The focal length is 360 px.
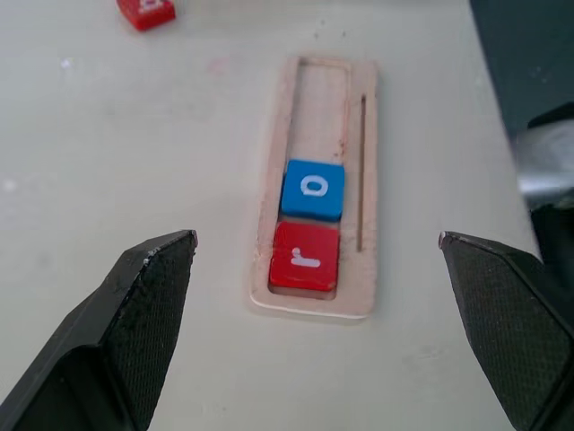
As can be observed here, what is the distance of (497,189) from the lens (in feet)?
0.66

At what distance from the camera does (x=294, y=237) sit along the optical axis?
0.555 ft

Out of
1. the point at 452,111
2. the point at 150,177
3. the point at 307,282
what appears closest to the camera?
the point at 307,282

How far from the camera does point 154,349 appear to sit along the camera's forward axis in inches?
2.90

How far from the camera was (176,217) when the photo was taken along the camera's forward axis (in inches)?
7.18

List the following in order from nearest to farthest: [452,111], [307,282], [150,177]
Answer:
[307,282] → [150,177] → [452,111]

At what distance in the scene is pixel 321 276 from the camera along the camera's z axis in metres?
0.16

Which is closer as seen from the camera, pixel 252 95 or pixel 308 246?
pixel 308 246

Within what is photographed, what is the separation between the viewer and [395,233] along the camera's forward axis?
0.18 meters

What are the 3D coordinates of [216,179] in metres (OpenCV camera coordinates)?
(-0.038, -0.020, 0.193)

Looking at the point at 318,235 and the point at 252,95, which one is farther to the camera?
the point at 252,95

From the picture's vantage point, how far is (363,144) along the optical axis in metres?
0.20

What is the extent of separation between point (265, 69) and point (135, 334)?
0.20 m

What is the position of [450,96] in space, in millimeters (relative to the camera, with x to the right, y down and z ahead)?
(107, -78, 230)

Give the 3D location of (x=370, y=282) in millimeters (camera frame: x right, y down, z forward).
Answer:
(40, 31, 168)

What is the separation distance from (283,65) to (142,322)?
20.4 cm

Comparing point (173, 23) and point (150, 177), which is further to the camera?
point (173, 23)

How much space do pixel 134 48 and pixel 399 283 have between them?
22.1 centimetres

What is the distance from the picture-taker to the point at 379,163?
203 millimetres

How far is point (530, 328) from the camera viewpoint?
0.07 metres

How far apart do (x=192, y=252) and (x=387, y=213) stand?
0.401ft

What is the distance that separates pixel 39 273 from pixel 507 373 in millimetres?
189

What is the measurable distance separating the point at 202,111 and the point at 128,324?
17.2cm
